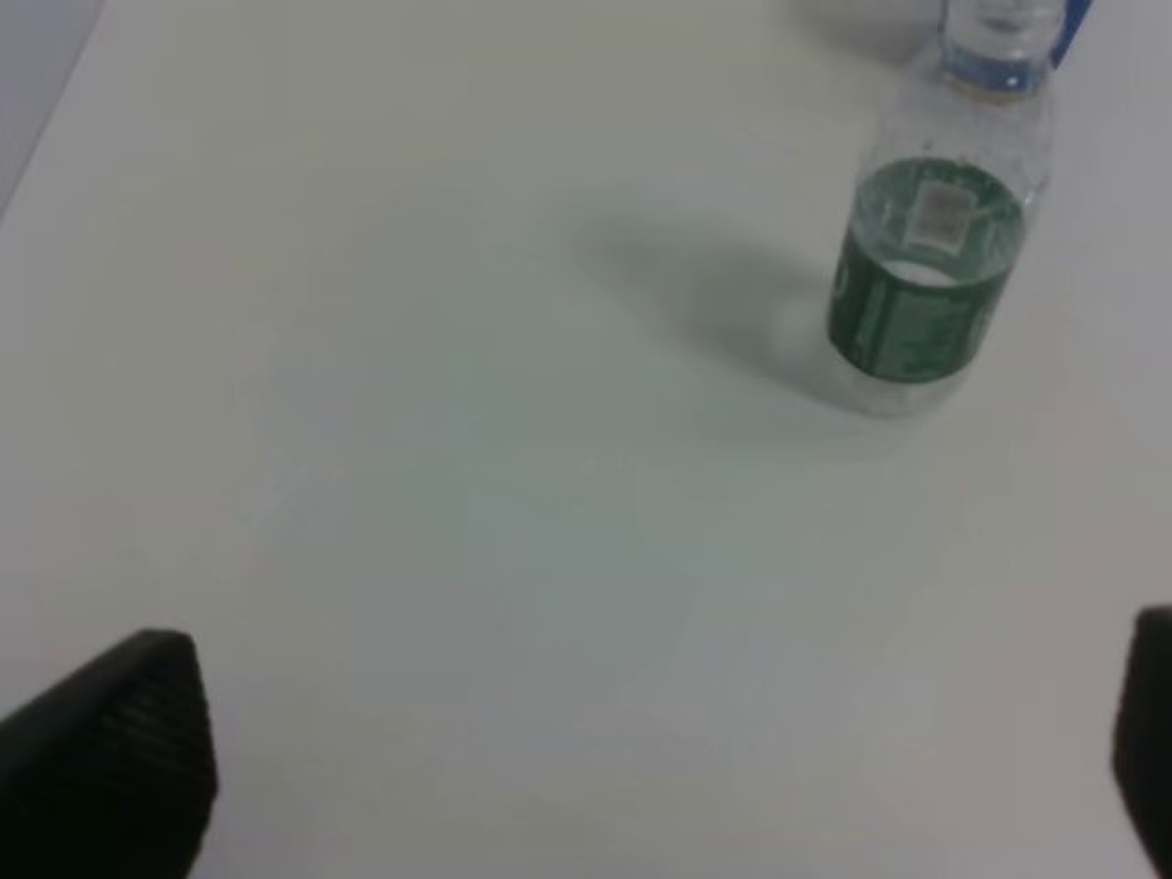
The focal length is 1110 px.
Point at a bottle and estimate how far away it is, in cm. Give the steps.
Location: (954, 174)
Edge pixels: (862, 167), (1027, 229)
Size in pixels = sqrt((1027 - 862)^2 + (229 - 167)^2) = 176 px
Actual size ≈ 5.4 cm
Distance from the camera = focal length * actual size / size in pixels = 1110 * 5.4 / 176 = 34.1 cm
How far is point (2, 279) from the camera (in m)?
0.471
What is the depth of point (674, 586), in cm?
37.9
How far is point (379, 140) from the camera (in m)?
0.532
